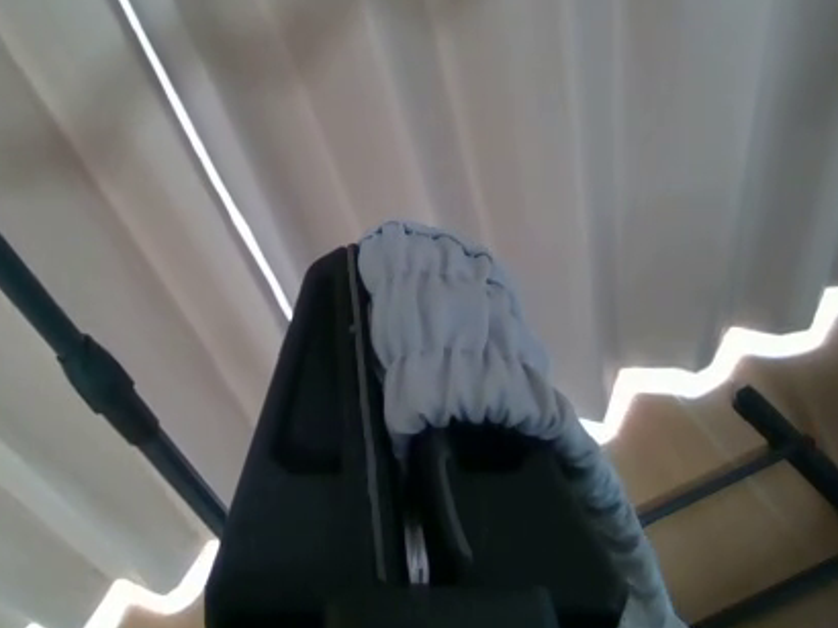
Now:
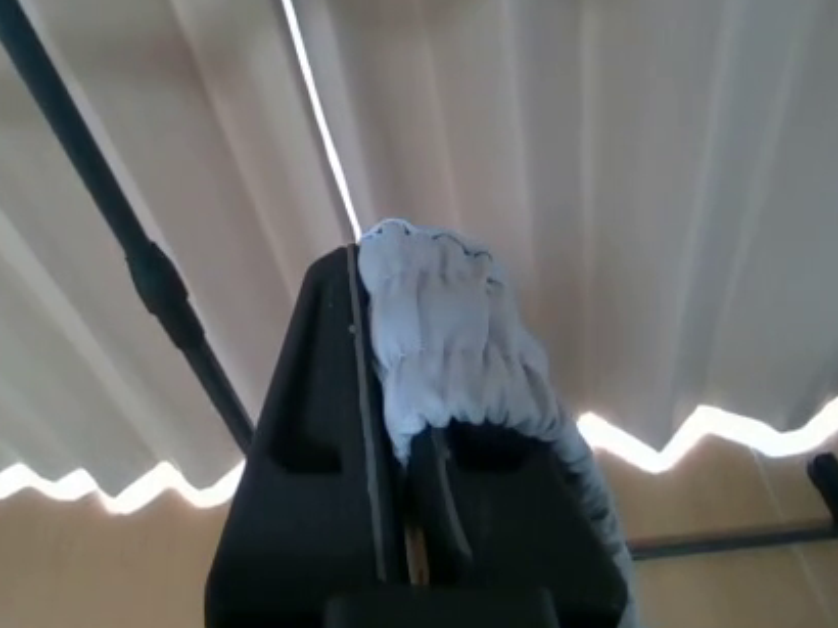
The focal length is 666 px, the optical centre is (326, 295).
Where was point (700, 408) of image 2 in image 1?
[622, 371]
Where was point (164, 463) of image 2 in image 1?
[120, 580]
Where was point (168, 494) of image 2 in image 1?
[131, 612]
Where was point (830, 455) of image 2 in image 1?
[748, 387]
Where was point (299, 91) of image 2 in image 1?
[189, 156]
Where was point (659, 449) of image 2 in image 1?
[600, 419]
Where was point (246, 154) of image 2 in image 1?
[146, 233]
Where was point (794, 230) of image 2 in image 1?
[665, 189]
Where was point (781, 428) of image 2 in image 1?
[694, 369]
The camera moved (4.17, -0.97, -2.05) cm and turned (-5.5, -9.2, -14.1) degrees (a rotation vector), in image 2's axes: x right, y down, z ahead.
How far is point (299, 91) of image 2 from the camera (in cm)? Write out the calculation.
Same point in image 1: (189, 156)
Lens distortion: small
Corrected for the turn = (189, 156) rotated by (5.5, 9.2, 14.1) degrees = (341, 74)
Shift in x = 341 - 299 = 42 px
Pixels from centre = 341 - 326 = 15 px
Depth = (focal length * move right - pixels from centre * move ahead) / shift = (666 * 4.17 - 15 * (-2.05)) / 42 = (2777.22 - (-30.75)) / 42 = 2807.97 / 42 = 66.9 cm
